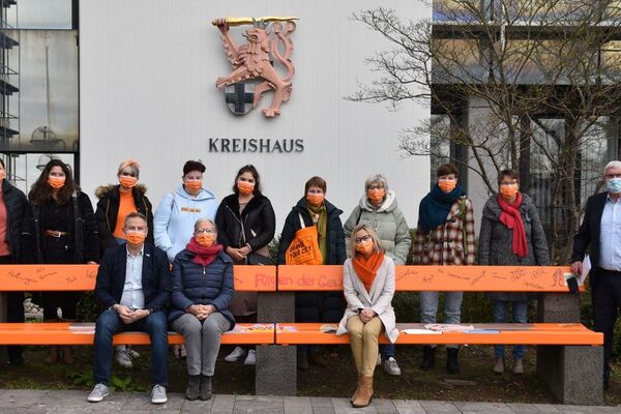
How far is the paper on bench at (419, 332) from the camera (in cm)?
532.8
